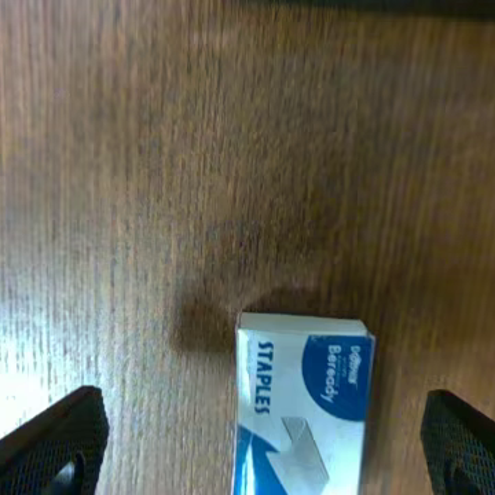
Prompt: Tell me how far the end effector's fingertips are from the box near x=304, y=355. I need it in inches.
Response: 0.6 in

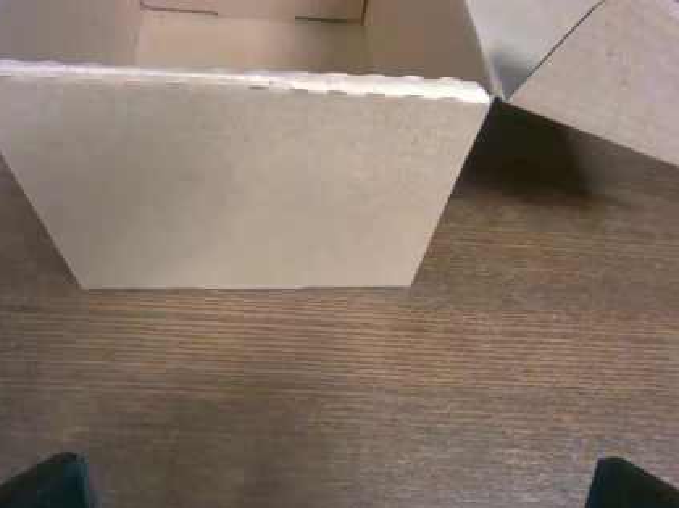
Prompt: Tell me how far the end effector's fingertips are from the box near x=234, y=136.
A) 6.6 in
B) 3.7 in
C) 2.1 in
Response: B)

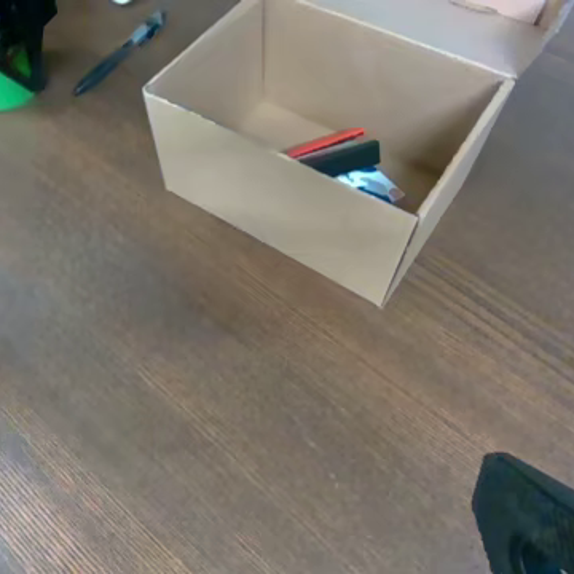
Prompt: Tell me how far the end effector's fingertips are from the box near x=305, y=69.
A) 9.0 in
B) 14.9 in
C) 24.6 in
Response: B)

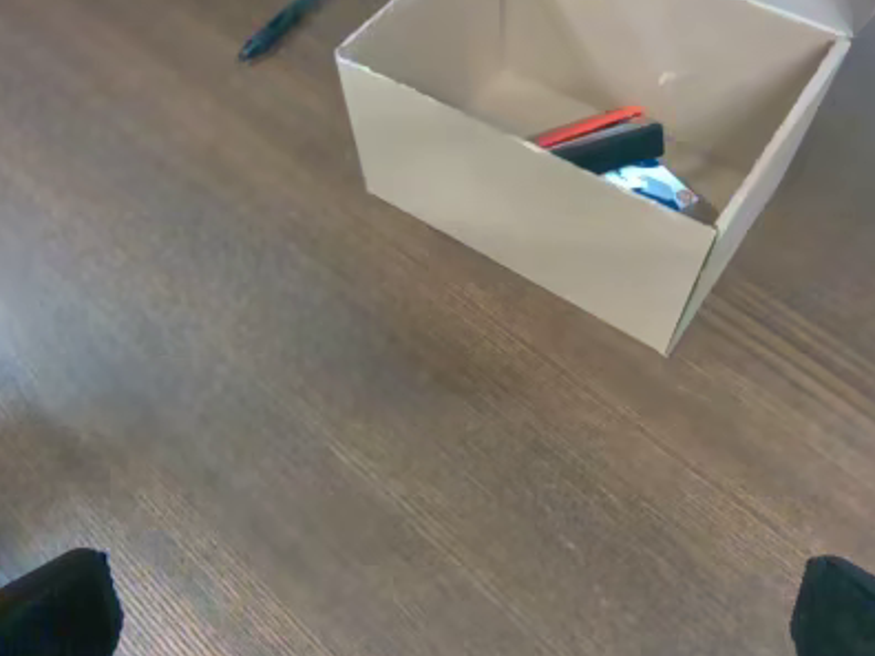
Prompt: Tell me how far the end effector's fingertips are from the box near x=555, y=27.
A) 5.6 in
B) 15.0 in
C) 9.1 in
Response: B)

